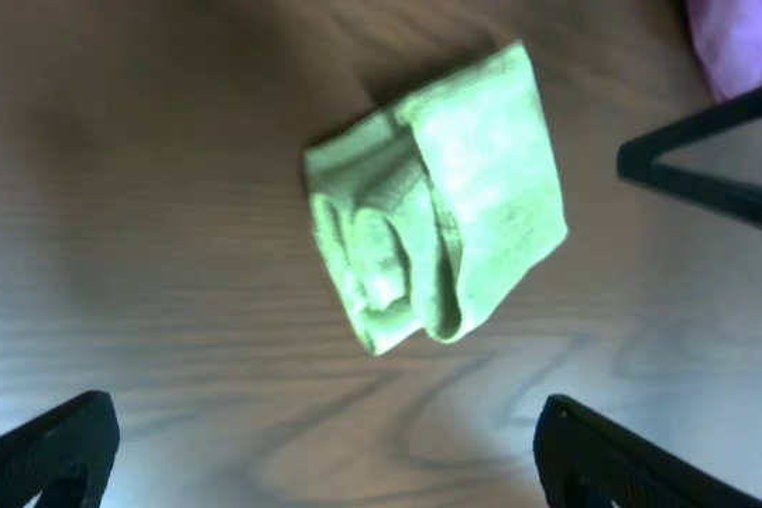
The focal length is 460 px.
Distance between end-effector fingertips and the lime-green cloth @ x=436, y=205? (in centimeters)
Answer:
around 15.1 centimetres
